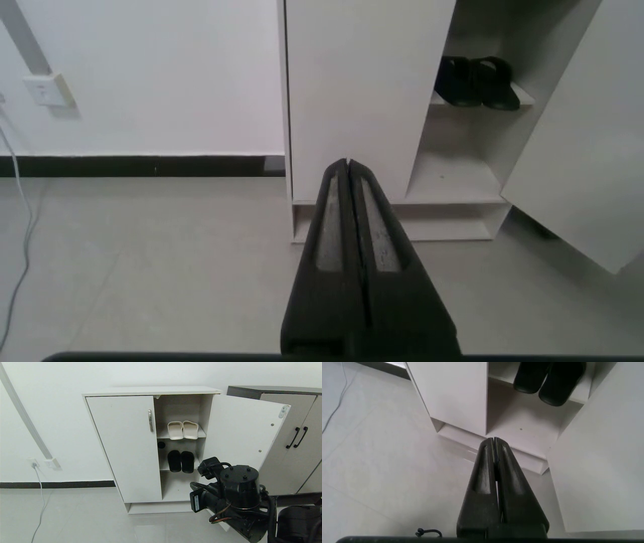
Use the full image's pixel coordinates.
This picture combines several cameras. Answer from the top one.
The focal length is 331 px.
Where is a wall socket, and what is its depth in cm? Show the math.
Location: (49, 91)
Edge pixels: (49, 74), (49, 106)
Apparent size = 106 − 74 = 32 px
True size ≈ 7.1 cm
Distance from the camera = focal length × true size ÷ apparent size = 331 × 7.1 ÷ 32 = 73.4 cm
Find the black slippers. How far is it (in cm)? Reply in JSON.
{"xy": [477, 81], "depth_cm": 60.2}
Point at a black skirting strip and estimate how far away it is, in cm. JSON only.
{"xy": [140, 164], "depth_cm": 84.1}
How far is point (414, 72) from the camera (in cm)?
47.5
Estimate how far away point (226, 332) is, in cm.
57.9
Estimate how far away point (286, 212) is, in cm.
79.0
